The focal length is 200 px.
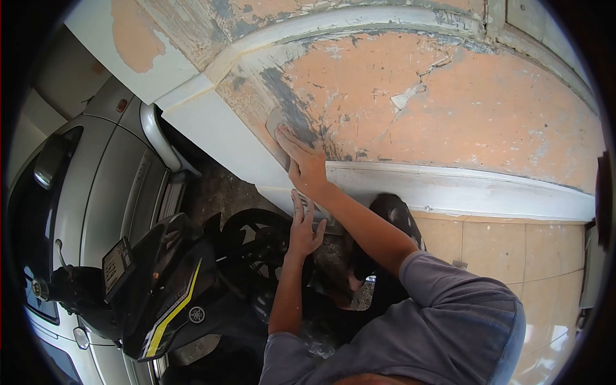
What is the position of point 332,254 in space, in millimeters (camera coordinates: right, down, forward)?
(122, 278, 994)

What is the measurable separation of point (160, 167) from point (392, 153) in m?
1.145

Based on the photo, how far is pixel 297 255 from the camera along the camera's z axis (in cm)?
47.4

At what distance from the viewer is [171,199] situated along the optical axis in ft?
3.248

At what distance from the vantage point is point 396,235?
0.366m

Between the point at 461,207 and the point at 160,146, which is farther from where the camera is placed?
the point at 160,146

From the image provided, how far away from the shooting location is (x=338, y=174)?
0.515m

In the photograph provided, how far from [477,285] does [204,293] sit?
51.9 cm

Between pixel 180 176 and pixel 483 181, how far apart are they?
1416mm

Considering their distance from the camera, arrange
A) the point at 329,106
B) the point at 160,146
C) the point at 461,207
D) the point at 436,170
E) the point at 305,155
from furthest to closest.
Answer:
the point at 160,146
the point at 461,207
the point at 436,170
the point at 305,155
the point at 329,106

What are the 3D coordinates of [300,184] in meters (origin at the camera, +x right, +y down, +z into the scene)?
(-0.015, -0.029, 0.362)

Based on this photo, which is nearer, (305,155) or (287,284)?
(305,155)

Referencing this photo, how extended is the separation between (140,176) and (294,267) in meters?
0.925

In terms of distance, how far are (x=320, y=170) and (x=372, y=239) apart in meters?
0.172

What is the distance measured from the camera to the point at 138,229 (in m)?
0.717

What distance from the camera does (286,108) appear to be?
31.6 cm

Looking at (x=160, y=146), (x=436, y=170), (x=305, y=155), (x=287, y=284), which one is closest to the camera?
(x=305, y=155)

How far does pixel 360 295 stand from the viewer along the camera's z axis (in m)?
0.883

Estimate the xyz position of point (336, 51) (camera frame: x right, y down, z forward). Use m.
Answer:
(0.033, -0.183, 0.192)

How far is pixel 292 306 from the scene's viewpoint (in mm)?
431

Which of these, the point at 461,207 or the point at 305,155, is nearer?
the point at 305,155

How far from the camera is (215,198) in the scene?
1361 millimetres

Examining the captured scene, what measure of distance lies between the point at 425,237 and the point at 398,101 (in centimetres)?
58.9
